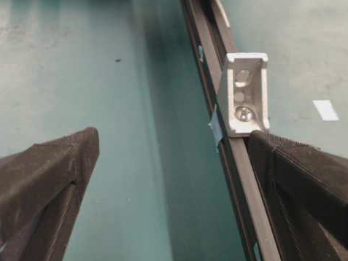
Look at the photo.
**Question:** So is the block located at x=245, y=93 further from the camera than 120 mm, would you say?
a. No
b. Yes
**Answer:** b. Yes

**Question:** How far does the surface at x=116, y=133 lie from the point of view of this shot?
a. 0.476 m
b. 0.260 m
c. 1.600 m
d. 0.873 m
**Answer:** b. 0.260 m

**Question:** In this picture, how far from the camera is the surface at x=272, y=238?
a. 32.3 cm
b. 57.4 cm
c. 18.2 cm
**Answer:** c. 18.2 cm

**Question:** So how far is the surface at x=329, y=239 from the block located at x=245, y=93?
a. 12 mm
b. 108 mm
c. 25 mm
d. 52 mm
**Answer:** b. 108 mm

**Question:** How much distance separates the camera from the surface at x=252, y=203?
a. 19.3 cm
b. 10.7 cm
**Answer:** a. 19.3 cm

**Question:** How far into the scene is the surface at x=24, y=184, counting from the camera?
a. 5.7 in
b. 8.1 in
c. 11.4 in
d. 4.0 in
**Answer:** d. 4.0 in

